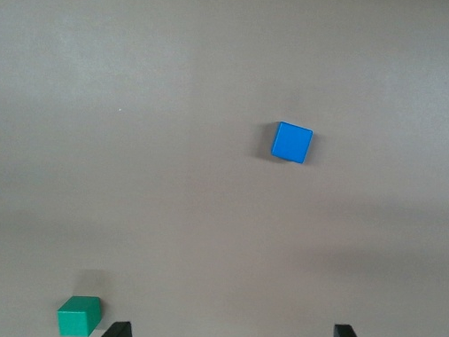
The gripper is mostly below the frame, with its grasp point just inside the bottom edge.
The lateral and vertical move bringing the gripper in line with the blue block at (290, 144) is 6cm to the right and 11cm up.
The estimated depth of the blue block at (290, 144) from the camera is 50cm.
